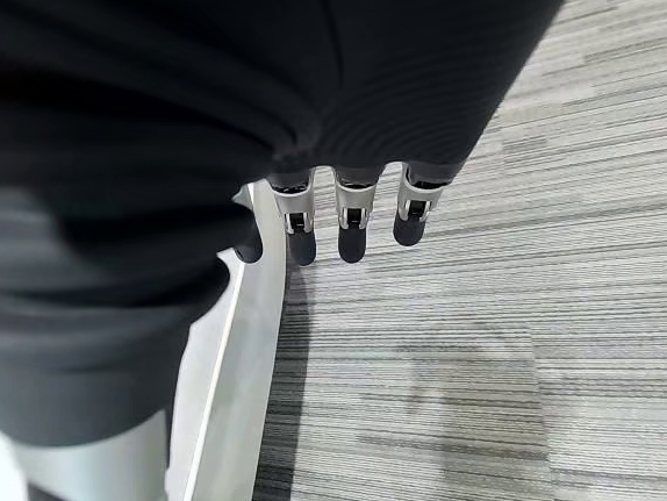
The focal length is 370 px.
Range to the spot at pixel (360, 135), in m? Looks like 0.085 metres.
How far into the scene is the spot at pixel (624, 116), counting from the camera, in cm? Roughly 61.7 centimetres.
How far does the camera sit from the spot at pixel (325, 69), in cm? Close to 6.1 centimetres.
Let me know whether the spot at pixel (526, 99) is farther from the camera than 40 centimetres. yes
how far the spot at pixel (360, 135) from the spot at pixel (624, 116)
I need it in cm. Straight line: 73.6 centimetres.
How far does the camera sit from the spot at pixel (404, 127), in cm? Looks like 8.4 centimetres.
